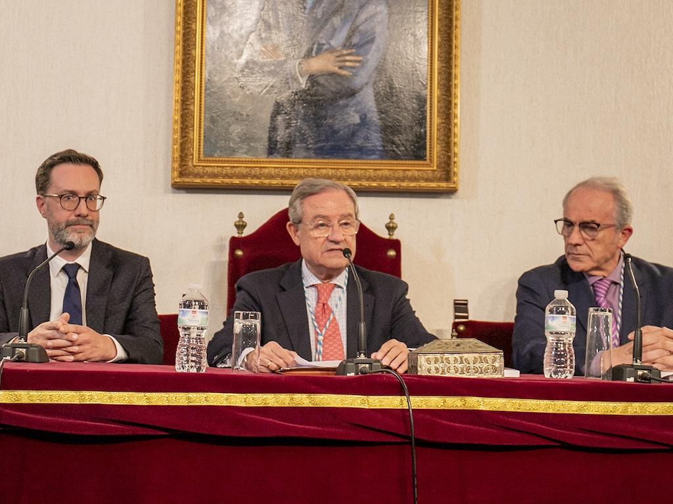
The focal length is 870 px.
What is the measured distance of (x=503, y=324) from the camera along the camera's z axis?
12.5ft

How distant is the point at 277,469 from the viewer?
86.4 inches

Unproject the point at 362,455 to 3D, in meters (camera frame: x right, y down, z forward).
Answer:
(0.07, 0.51, 2.21)

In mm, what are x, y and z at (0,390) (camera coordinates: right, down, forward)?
(-834, 344, 2184)

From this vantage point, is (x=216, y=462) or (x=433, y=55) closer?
(x=216, y=462)

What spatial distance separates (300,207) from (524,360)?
1.04 m

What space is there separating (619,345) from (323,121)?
173 cm

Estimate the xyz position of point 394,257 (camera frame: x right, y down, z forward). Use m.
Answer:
(0.26, 0.03, 3.96)

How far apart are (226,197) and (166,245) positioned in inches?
14.4

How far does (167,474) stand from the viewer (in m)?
2.18

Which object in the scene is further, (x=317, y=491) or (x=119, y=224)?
(x=119, y=224)

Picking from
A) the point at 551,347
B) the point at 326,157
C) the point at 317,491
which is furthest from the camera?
the point at 326,157

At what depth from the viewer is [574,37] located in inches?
168

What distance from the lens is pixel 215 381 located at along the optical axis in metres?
2.21

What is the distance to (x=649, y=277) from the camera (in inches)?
137

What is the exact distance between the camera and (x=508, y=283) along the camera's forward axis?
424cm

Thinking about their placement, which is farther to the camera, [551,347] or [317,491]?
[551,347]

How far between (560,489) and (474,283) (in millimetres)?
2084

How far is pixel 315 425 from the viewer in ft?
7.19

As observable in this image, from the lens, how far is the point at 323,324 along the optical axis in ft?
11.1

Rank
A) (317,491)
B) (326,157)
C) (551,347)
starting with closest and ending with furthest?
(317,491) → (551,347) → (326,157)

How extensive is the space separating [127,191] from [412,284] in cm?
144

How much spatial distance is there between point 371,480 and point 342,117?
2.33 m
